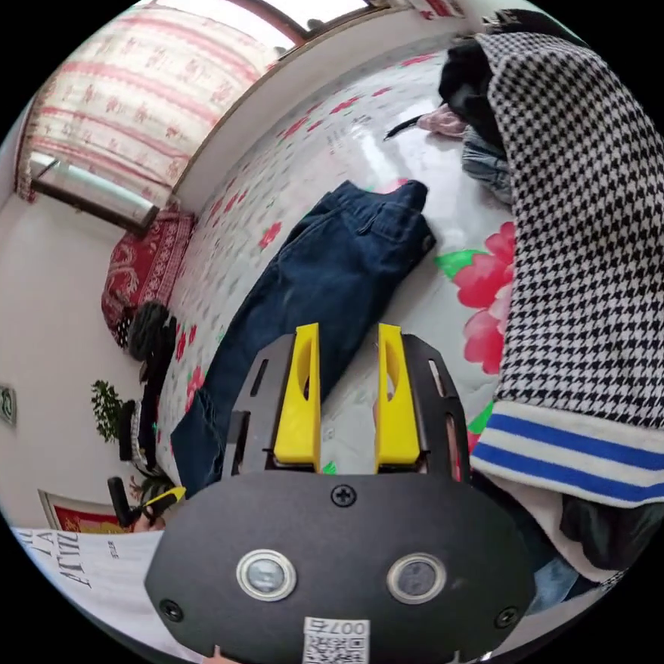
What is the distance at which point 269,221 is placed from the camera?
66.5cm

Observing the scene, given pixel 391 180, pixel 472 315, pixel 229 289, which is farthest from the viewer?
pixel 229 289

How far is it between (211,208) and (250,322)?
1.939 m

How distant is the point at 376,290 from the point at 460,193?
9.34 inches

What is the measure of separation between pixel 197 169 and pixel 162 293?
1.299 m

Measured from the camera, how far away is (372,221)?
313mm

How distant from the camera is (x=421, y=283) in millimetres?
285

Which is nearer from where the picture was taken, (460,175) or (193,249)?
(460,175)

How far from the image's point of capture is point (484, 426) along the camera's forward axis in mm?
187

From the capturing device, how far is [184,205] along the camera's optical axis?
181.1 centimetres

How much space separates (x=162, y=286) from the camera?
1.644 m

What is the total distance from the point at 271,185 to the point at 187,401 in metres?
0.987

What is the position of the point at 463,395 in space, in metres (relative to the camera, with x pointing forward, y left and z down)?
(0.213, -0.153, 0.074)

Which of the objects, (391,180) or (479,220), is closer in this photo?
(479,220)

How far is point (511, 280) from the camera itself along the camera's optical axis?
207mm

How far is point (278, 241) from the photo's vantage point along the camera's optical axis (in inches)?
22.47

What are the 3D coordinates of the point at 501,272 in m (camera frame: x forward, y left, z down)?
(0.217, -0.220, -0.077)

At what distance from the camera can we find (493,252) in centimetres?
22.9

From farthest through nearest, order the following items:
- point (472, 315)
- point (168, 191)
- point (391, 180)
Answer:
1. point (168, 191)
2. point (391, 180)
3. point (472, 315)

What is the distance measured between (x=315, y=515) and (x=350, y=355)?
25.5 centimetres

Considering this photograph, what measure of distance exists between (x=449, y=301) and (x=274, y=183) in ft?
3.016

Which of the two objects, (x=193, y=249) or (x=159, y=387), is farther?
(x=193, y=249)

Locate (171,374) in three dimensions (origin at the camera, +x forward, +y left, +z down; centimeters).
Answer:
(99.3, 91.4, 24.1)
